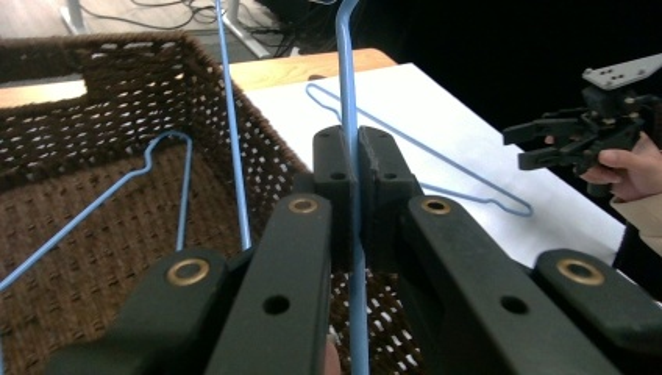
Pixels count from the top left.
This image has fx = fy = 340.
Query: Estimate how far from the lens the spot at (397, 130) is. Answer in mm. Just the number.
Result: 540
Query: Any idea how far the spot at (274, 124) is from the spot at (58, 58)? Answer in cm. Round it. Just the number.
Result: 24
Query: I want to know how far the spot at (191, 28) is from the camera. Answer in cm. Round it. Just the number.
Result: 180
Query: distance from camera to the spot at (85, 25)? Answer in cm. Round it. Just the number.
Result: 153
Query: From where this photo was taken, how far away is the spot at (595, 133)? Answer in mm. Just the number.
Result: 395
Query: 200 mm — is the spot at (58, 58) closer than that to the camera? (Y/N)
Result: N.
